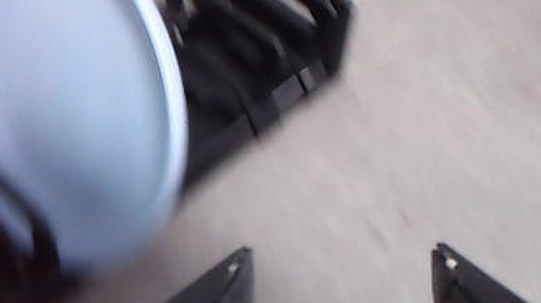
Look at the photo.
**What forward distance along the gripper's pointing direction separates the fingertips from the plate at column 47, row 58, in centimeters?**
21.5 cm

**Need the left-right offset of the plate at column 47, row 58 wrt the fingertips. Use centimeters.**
left: 15.8 cm

